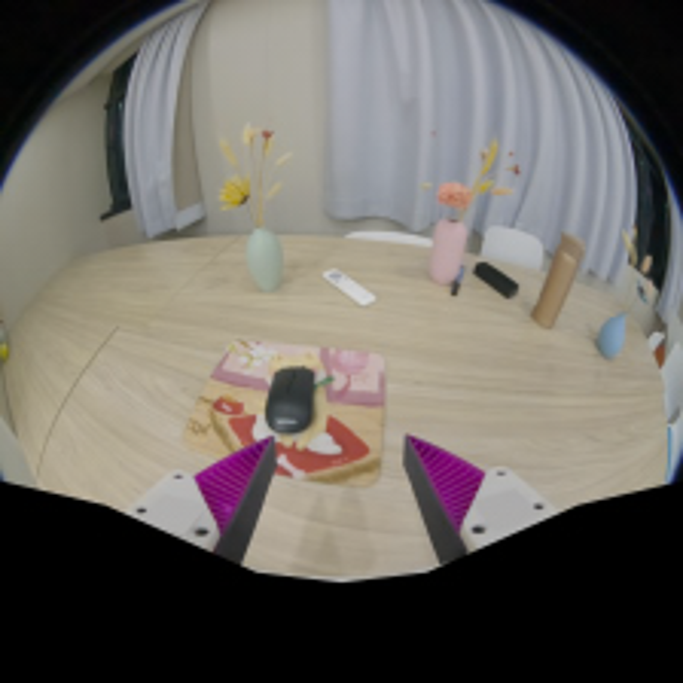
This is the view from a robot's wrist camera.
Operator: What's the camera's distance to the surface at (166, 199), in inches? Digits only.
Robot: 35.4
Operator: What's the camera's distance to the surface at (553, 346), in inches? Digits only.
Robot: 16.7
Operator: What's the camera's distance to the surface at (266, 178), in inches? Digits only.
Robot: 39.8
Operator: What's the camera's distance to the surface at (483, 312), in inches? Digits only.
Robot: 19.5
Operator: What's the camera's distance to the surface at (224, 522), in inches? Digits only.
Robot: 2.9
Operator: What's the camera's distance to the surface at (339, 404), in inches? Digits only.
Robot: 13.4
